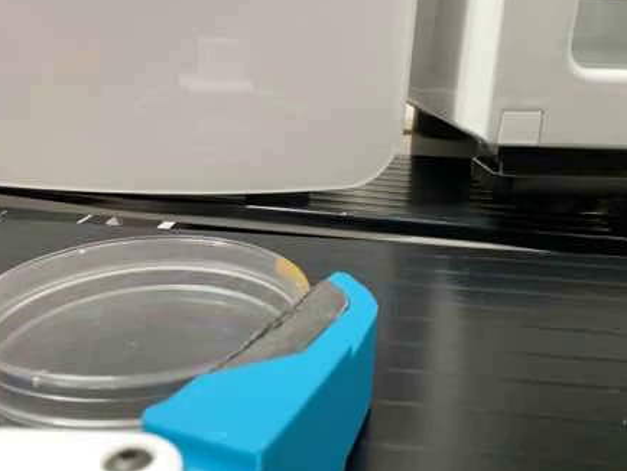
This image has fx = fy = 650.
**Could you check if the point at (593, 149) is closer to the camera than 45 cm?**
yes

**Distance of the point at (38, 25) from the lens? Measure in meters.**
Close to 0.321 m.

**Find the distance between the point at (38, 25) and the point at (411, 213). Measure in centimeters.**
~20.9 cm

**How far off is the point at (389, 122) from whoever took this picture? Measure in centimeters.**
The point at (389, 122) sits about 33.3 cm away.

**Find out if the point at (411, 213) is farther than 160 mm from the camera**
yes

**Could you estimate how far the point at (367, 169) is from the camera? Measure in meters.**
It's 0.345 m away.

